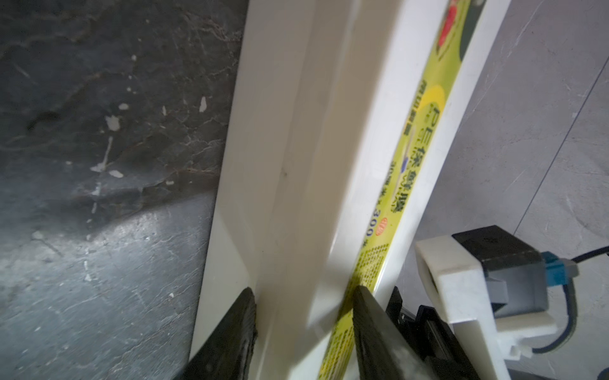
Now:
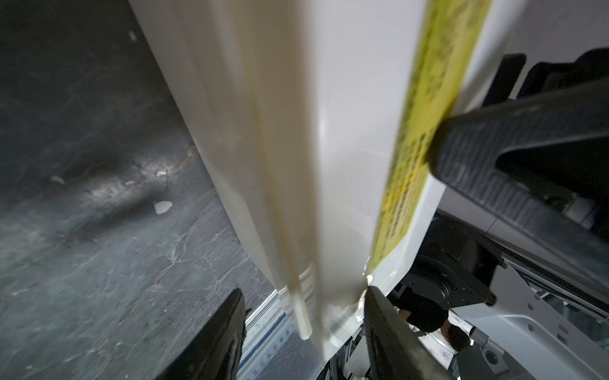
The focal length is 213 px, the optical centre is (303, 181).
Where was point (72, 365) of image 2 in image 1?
out of view
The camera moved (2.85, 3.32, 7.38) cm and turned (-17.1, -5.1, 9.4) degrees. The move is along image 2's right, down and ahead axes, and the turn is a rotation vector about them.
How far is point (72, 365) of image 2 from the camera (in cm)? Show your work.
In image 1: out of view, so can't triangulate
Depth by eye ≈ 10.1 cm
